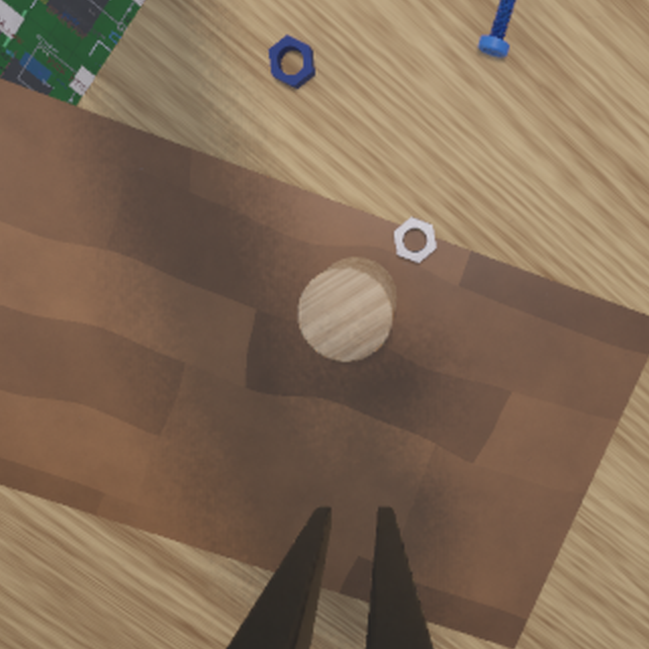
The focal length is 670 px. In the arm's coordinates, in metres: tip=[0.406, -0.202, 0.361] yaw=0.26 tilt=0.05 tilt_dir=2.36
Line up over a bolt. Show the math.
Bolt: pixel (504, 13)
Going straight down, the gripper lands at: (401, 292)
Offset right in the image ~ 0.062 m
Offset up in the image ~ 0.172 m
Image right, in the arm's axes = (cos(yaw), sin(yaw)) = (cos(0.26), sin(0.26)) = (0.966, 0.257)
Image up, in the arm's axes = (-sin(yaw), cos(yaw)) = (-0.257, 0.966)
Move = offset right * image right + offset up * image up = 0.062 * (0.966, 0.257) + 0.172 * (-0.257, 0.966) = (0.016, 0.182) m
Goal = tip + move = (0.406, -0.202) + (0.016, 0.182) = (0.422, -0.020) m
Distance to move = sqrt(0.016**2 + 0.182**2) = 0.183 m
Already lined up (within 0.02 m)? 0.183 >= 0.02, so no
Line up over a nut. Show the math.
Nut: pixel (415, 253)
Going straight down, the gripper lands at: (401, 292)
Offset right in the image ~ 0.009 m
Offset up in the image ~ 0.028 m
Image right, in the arm's axes = (cos(yaw), sin(yaw)) = (cos(0.26), sin(0.26)) = (0.966, 0.257)
Image up, in the arm's axes = (-sin(yaw), cos(yaw)) = (-0.257, 0.966)
Move = offset right * image right + offset up * image up = 0.009 * (0.966, 0.257) + 0.028 * (-0.257, 0.966) = (0.001, 0.029) m
Goal = tip + move = (0.406, -0.202) + (0.001, 0.029) = (0.407, -0.173) m
Distance to move = sqrt(0.001**2 + 0.029**2) = 0.029 m
Already lined up (within 0.02 m)? 0.029 >= 0.02, so no
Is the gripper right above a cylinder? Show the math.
Cylinder: pixel (348, 310)
Going straight down, the gripper lands at: (401, 292)
Offset right in the image ~ -0.029 m
Offset up in the image ~ -0.001 m
Image right, in the arm's axes = (cos(yaw), sin(yaw)) = (cos(0.26), sin(0.26)) = (0.966, 0.257)
Image up, in the arm's axes = (-sin(yaw), cos(yaw)) = (-0.257, 0.966)
Move = offset right * image right + offset up * image up = -0.029 * (0.966, 0.257) + (-0.001) * (-0.257, 0.966) = (-0.028, -0.008) m
Goal = tip + move = (0.406, -0.202) + (-0.028, -0.008) = (0.378, -0.210) m
Distance to move = sqrt((-0.028)**2 + (-0.008)**2) = 0.029 m
Lined up (within 0.02 m)? 0.029 >= 0.02, so no
